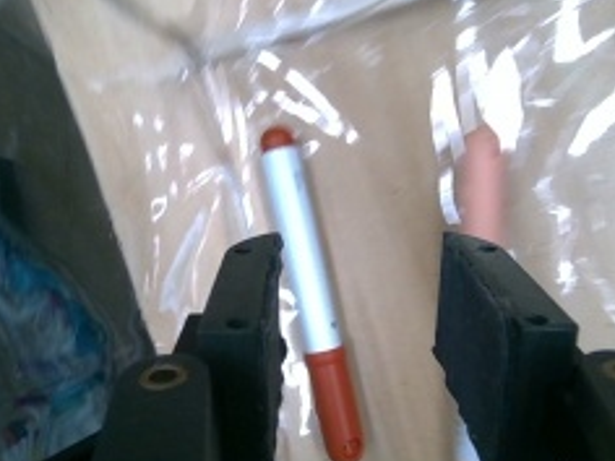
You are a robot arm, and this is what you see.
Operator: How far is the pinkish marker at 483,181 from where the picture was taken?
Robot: It's roughly 22.1 centimetres from the lens.
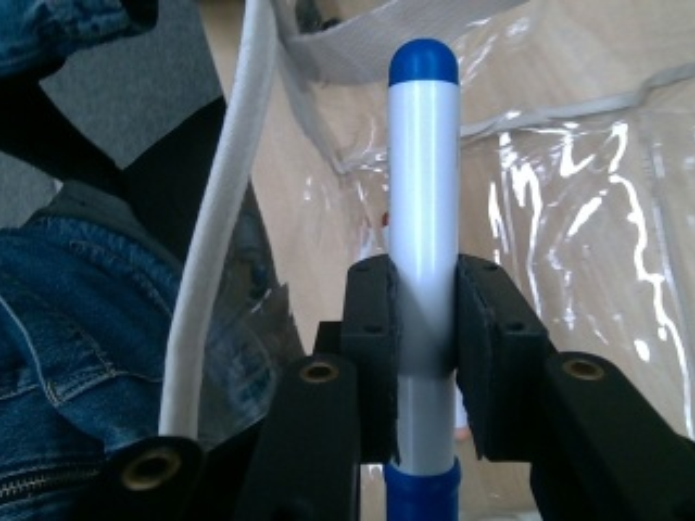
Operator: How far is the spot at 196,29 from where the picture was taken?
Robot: It's roughly 102.7 centimetres from the lens.
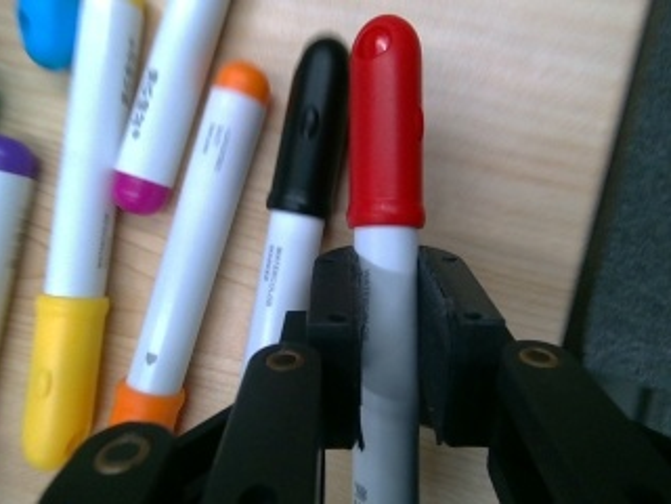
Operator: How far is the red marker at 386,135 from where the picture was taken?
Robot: It's roughly 8.8 centimetres from the lens.
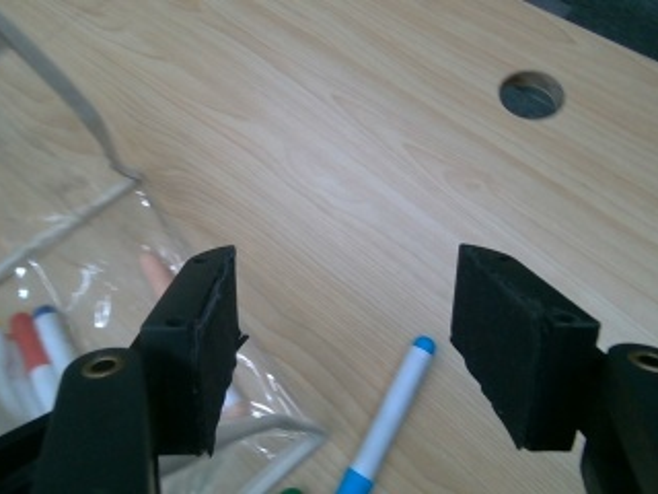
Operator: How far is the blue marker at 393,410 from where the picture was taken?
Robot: It's roughly 26.4 centimetres from the lens.
